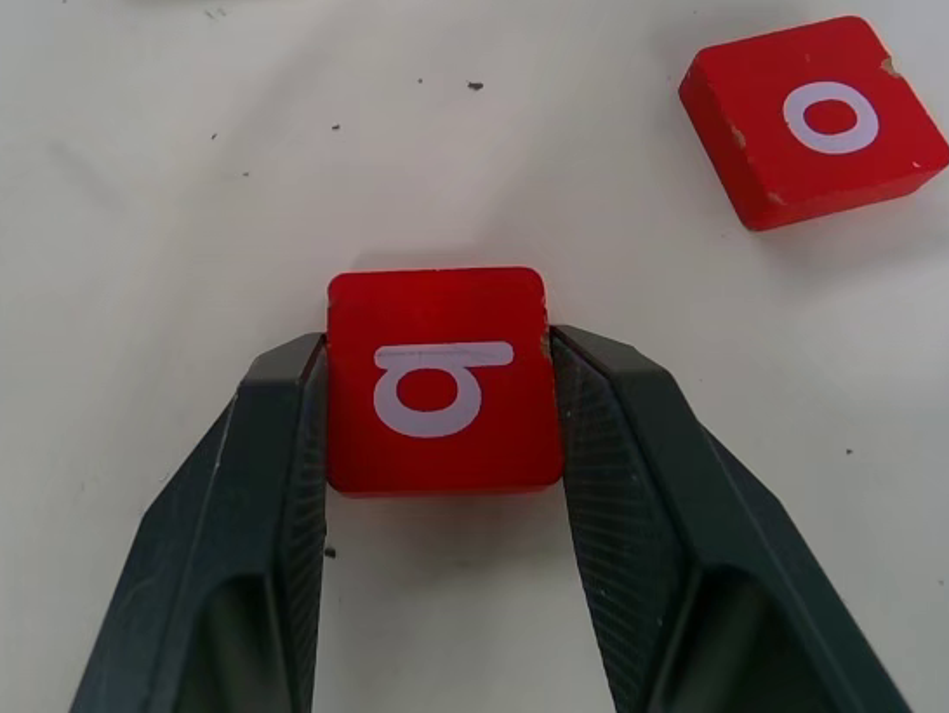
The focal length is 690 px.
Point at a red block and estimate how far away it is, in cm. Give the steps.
Position in the image: (810, 126)
Opposite edges: (792, 31), (837, 211)
Apparent size = √((837 - 792)² + (211 - 31)²) = 186 px
Real size ≈ 3.2 cm
Distance from the camera = focal length · real size / apparent size = 690 · 3.2 / 186 = 11.9 cm
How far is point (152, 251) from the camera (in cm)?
12.2
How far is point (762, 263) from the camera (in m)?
0.115
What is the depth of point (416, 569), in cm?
10.3
